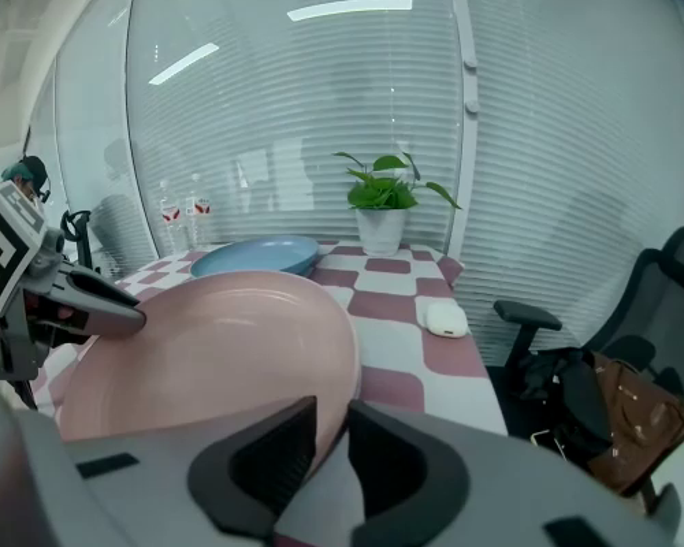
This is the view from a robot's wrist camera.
From the blue plate at pixel <253, 256>, how far is the pink plate at pixel <208, 357>? 31.4 cm
Which is closer: pixel <255, 115>, the pink plate at pixel <208, 357>? the pink plate at pixel <208, 357>
Is the gap between the camera and pixel <261, 282> smaller than 13 cm? Reply YES or NO. NO
Estimate the real-world distance between pixel <261, 282> and pixel <190, 394>. 13.5 cm
How far away does pixel <174, 356> sit from the point where this was shot? 16.4 cm
